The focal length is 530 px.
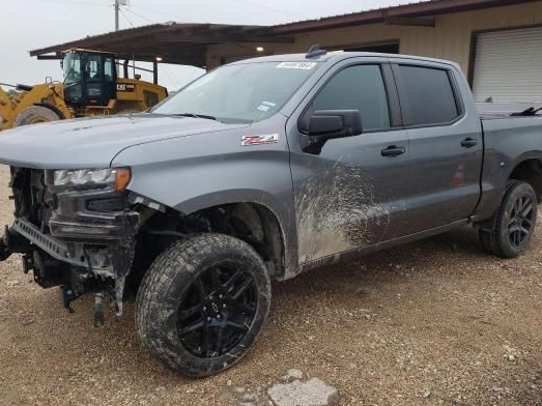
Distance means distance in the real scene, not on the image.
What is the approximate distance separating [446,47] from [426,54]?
2.34 ft

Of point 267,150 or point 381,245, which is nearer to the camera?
point 267,150

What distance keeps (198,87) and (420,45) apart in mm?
11421

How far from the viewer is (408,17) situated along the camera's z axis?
13.2 meters

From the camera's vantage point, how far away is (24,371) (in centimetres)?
315

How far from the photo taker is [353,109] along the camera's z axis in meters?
3.81

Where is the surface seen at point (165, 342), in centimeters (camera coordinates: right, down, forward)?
(-57, 75, 285)

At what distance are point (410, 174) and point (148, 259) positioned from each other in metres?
2.07

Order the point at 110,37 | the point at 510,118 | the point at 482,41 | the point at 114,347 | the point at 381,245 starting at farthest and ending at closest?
the point at 110,37, the point at 482,41, the point at 510,118, the point at 381,245, the point at 114,347

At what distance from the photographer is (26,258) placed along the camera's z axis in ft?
11.6

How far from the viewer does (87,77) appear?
16.1 meters

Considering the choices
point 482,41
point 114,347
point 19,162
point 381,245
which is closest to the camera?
point 19,162

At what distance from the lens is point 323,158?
3.50 metres

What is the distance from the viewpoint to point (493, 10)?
12.5 metres

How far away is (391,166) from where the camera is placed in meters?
3.92

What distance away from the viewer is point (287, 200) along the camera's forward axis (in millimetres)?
3323

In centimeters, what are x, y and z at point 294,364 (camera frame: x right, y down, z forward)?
(15, 99, 325)

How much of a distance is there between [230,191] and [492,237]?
3315 mm

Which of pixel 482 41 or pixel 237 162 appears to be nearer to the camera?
pixel 237 162

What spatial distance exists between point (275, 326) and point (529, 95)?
10.9 m

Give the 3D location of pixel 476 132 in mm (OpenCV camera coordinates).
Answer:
(1821, -629, 4665)

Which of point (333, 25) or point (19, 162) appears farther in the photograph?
point (333, 25)

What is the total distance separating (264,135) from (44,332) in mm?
2027
